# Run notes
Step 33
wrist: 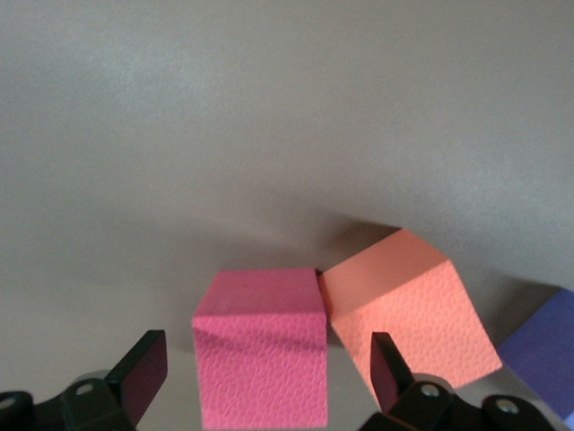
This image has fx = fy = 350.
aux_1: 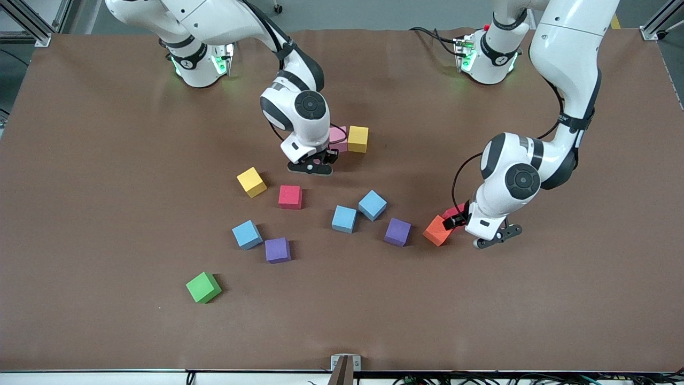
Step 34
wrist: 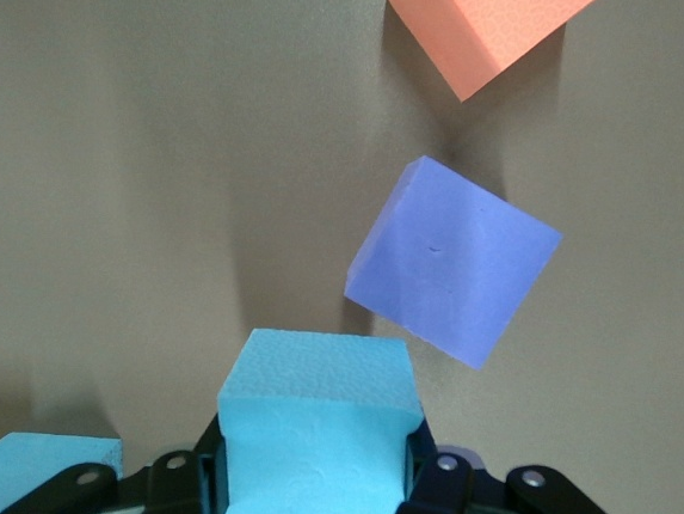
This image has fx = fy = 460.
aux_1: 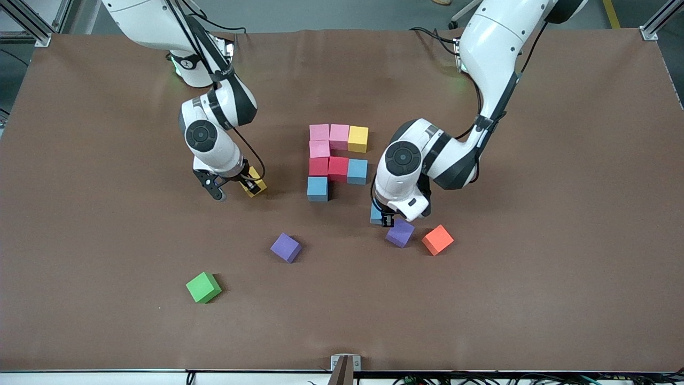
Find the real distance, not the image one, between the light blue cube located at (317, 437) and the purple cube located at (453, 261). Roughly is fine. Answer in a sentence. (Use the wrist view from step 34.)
The real-world distance between the light blue cube located at (317, 437) and the purple cube located at (453, 261) is approximately 8cm.
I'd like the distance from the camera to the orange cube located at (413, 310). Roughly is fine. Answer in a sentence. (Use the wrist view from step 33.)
The distance from the camera to the orange cube located at (413, 310) is 15cm.
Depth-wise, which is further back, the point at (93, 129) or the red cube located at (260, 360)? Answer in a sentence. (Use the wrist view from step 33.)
Checking the point at (93, 129) against the red cube located at (260, 360), the farther from the camera turns out to be the point at (93, 129).
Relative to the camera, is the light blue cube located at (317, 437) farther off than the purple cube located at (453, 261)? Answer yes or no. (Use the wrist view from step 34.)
no
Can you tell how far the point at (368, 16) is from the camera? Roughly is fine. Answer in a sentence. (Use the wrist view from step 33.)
Looking through the camera, the point at (368, 16) is about 19cm away.
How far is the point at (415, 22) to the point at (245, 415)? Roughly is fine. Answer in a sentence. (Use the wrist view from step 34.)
Going straight from the point at (415, 22) to the point at (245, 415) covers 17cm.
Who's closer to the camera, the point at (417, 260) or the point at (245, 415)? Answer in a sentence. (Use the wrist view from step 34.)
In the comparison between the point at (417, 260) and the point at (245, 415), the closer to the camera is the point at (245, 415).
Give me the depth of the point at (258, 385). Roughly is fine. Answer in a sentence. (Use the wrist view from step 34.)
Along the camera's viewing axis, the point at (258, 385) is 13cm out.
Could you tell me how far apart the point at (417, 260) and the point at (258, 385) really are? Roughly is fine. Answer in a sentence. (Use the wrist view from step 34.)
In the real scene, the point at (417, 260) and the point at (258, 385) are separated by 7cm, point to point.
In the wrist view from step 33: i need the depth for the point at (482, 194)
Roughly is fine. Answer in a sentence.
The point at (482, 194) is at a depth of 21cm.
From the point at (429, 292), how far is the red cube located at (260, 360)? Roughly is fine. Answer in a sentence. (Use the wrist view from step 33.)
The distance separating the point at (429, 292) and the red cube located at (260, 360) is roughly 8cm.
